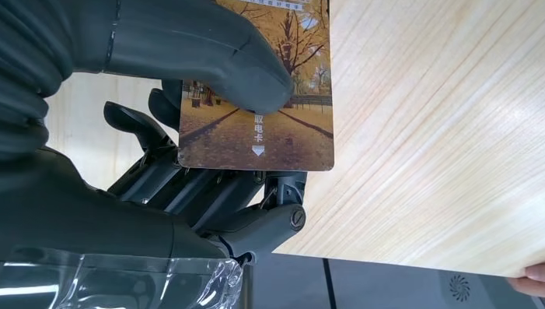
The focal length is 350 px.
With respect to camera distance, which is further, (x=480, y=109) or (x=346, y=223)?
(x=346, y=223)

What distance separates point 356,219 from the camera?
1.040 ft

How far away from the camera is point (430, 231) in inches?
13.69

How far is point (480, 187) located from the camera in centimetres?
28.6

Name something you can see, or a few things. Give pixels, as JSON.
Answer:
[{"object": "card", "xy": [295, 130]}]

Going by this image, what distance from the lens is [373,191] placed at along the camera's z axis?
0.28 metres

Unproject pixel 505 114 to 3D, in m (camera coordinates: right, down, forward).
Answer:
(0.149, -0.026, 0.216)

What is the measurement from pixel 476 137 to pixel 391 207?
9.7 cm

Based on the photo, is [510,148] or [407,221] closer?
[510,148]

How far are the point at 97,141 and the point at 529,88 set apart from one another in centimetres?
26.2

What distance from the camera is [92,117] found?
0.649 feet

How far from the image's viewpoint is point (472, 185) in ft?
0.93

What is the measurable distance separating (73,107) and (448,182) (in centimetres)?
27.0

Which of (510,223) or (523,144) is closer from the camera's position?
(523,144)

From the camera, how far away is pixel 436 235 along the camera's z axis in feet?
1.17

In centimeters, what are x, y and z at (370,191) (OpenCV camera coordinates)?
(8.0, 3.0, 28.1)

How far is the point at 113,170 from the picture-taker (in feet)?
0.78

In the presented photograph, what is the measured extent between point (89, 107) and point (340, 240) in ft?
0.84
